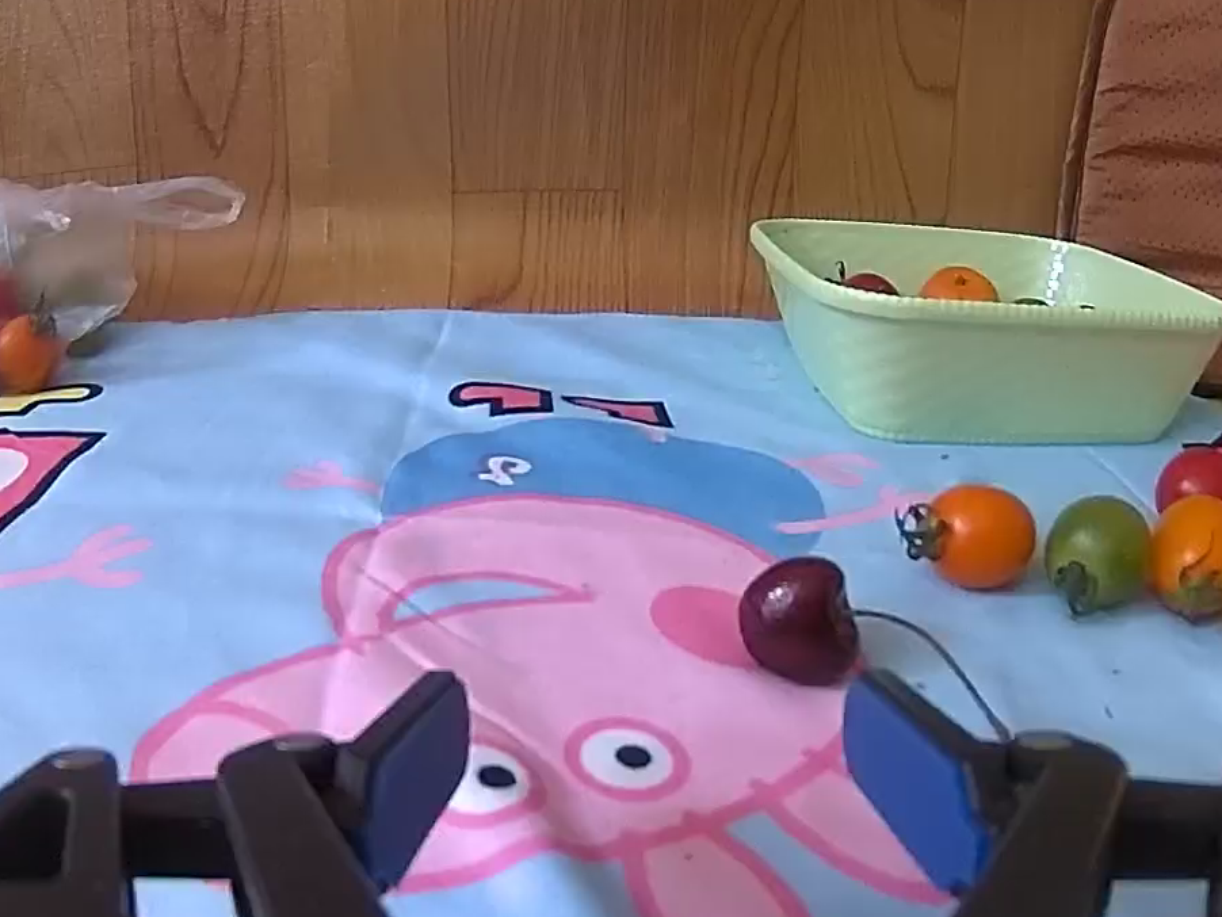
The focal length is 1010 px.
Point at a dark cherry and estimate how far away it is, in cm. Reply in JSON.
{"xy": [793, 611], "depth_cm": 21.6}
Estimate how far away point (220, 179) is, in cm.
45.7
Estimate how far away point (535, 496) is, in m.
0.299
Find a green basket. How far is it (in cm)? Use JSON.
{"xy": [1102, 348], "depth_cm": 32.7}
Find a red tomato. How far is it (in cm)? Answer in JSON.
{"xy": [1214, 470], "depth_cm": 27.8}
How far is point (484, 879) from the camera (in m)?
0.162
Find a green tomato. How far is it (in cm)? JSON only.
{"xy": [1102, 538], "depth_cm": 24.2}
